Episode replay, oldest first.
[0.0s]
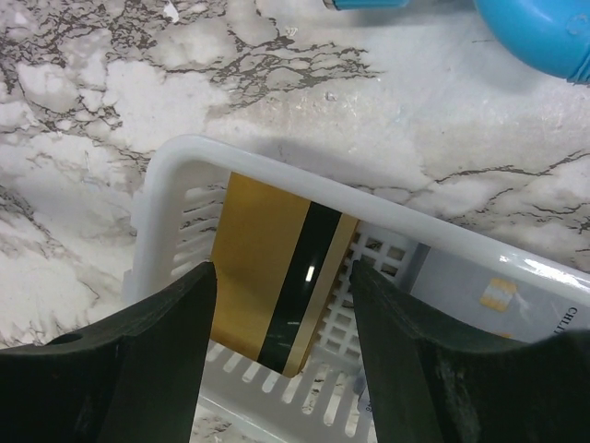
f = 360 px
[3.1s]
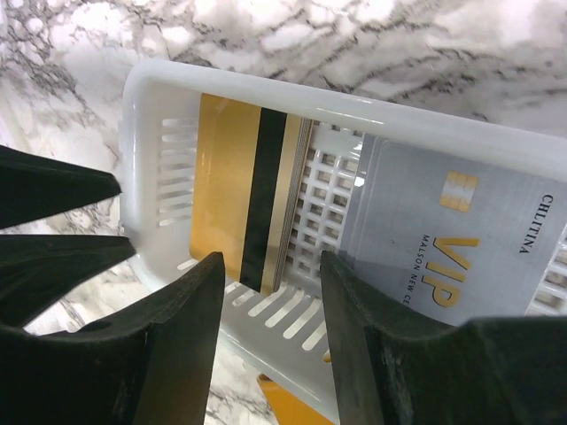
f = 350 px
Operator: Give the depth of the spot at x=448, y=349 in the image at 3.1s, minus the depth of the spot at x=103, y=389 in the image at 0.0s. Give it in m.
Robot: -0.022 metres
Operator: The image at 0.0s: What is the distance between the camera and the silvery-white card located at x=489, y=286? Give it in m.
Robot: Around 0.125 metres
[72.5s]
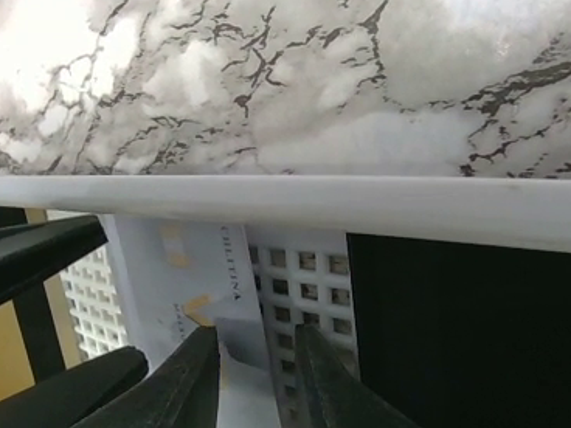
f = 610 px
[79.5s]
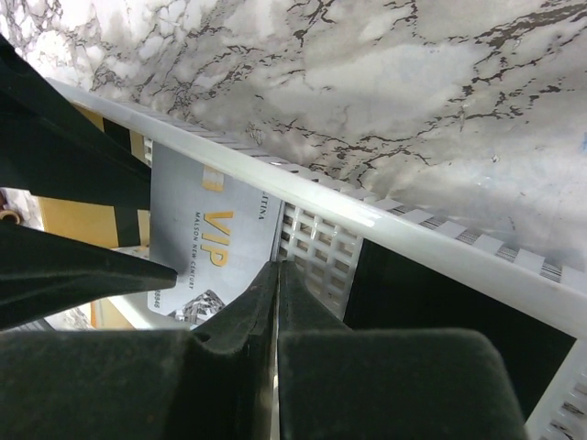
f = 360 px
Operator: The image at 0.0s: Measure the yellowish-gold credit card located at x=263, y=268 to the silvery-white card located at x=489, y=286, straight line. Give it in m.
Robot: Around 0.086 metres
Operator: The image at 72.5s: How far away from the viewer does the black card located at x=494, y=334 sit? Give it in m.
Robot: Around 0.117 metres
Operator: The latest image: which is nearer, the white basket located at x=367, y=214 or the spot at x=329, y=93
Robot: The white basket located at x=367, y=214
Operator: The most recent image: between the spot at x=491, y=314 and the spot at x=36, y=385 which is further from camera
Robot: The spot at x=491, y=314
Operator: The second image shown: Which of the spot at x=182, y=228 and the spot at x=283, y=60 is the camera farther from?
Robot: The spot at x=182, y=228
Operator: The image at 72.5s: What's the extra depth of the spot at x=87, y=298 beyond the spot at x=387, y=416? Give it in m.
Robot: Around 0.140 metres
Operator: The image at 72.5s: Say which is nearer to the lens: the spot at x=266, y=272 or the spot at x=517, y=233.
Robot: The spot at x=517, y=233
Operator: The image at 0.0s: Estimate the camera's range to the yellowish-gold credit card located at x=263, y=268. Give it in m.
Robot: Around 0.153 metres
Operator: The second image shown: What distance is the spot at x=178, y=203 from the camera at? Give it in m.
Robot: Around 0.177 metres
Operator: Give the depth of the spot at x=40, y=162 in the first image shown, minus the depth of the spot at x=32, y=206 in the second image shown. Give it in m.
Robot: 0.037 metres
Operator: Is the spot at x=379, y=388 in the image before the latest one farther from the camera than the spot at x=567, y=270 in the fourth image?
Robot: Yep
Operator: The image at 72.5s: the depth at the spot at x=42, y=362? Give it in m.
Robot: Around 0.240 metres
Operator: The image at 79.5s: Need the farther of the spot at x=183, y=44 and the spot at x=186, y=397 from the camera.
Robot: The spot at x=183, y=44
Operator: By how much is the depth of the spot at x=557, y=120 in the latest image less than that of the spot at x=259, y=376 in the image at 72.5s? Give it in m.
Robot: 0.075 metres
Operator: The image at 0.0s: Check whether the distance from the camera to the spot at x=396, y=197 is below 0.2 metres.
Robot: Yep
